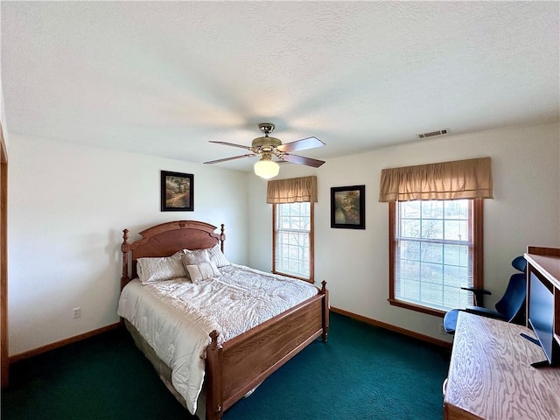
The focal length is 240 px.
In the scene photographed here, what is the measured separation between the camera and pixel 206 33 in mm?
1181

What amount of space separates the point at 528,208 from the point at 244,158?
3455 millimetres

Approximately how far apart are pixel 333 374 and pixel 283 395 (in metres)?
0.57

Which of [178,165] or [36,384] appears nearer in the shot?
[36,384]

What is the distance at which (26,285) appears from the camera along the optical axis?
268cm

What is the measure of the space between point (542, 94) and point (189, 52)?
252 centimetres

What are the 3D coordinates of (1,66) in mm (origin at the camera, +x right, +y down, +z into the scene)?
(-1631, -843, 1400)

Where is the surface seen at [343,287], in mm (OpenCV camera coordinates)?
(999, 1219, 3766)

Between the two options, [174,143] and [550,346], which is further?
[174,143]

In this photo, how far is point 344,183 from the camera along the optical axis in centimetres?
376

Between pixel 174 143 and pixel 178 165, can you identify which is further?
pixel 178 165

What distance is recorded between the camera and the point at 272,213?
4.74 metres

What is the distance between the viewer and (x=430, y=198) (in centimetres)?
292

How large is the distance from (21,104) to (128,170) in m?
1.53

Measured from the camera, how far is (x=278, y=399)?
6.82 ft

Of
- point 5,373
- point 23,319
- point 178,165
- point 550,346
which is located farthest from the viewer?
point 178,165

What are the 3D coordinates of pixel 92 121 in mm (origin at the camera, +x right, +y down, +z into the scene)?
(-1810, -856, 2307)

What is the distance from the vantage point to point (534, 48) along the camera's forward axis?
1.29m

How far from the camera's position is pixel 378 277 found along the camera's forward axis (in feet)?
11.2

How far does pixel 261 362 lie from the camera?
2.12m

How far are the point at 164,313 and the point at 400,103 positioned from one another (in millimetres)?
2810

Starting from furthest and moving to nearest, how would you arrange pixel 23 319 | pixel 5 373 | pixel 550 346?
pixel 23 319
pixel 5 373
pixel 550 346

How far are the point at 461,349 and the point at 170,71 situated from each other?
8.31 feet
